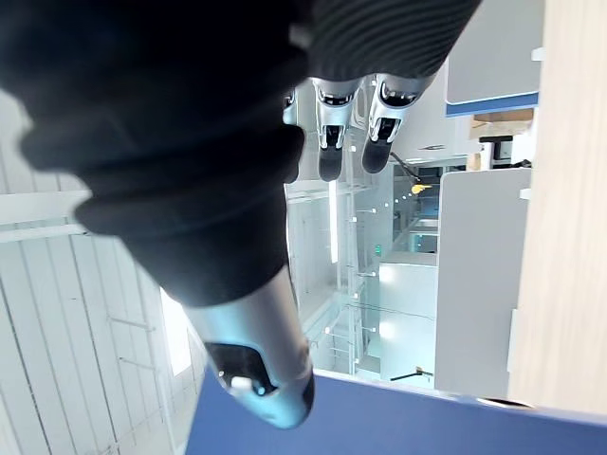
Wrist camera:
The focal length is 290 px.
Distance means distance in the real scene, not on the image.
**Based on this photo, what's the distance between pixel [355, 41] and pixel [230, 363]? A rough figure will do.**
The distance is about 4 inches.

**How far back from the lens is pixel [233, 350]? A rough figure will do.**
Around 3 inches.

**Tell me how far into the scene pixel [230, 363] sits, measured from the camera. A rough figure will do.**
Approximately 3 inches.

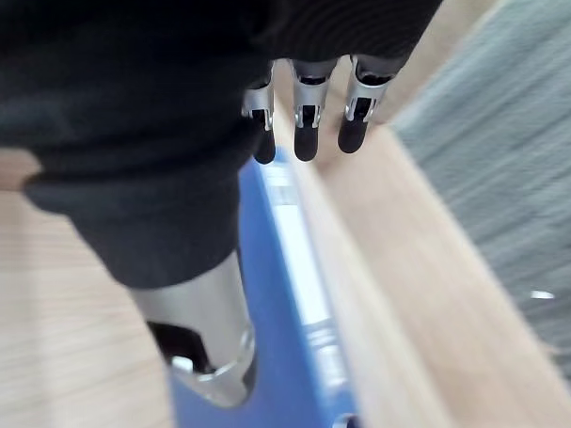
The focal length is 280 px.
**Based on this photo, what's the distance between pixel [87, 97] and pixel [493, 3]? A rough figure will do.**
The distance is about 29 inches.

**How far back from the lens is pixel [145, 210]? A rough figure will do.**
Around 2 inches.

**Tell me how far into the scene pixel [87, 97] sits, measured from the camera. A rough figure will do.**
Approximately 2 inches.

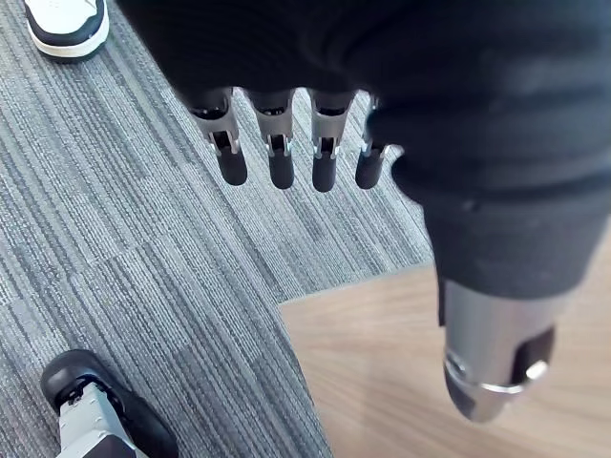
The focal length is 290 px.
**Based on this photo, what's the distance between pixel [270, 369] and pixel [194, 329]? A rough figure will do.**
The distance is about 5 inches.

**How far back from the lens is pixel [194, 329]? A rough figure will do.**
Around 16 inches.

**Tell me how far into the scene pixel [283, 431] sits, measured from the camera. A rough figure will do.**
Approximately 17 inches.

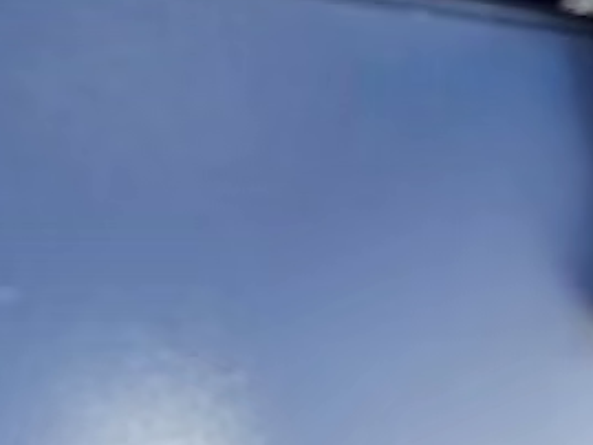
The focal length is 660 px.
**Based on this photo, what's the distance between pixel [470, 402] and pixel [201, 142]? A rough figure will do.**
The distance is about 3 inches.

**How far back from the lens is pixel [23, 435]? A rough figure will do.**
Around 4 inches.

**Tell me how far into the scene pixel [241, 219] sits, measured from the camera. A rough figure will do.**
Approximately 3 inches.

